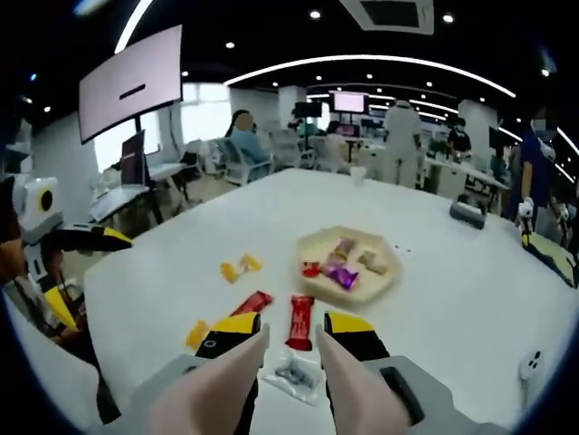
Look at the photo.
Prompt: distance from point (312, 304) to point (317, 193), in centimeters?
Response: Approximately 53.1 centimeters

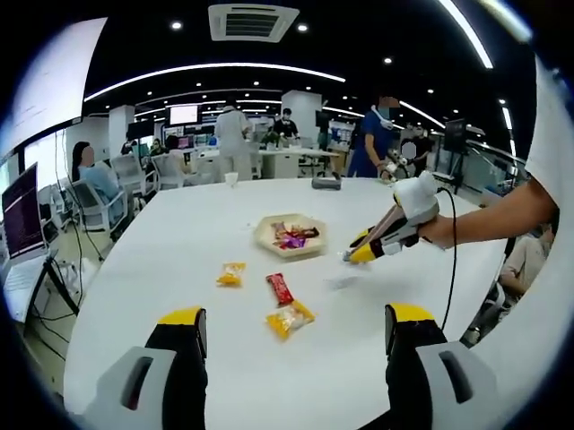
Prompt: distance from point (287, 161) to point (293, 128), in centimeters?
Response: Approximately 160.6 centimeters

